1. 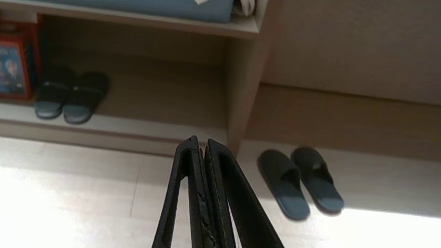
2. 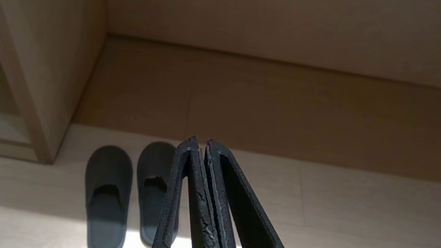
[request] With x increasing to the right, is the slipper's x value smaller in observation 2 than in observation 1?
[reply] yes
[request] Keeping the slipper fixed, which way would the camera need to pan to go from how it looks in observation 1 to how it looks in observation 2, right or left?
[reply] right
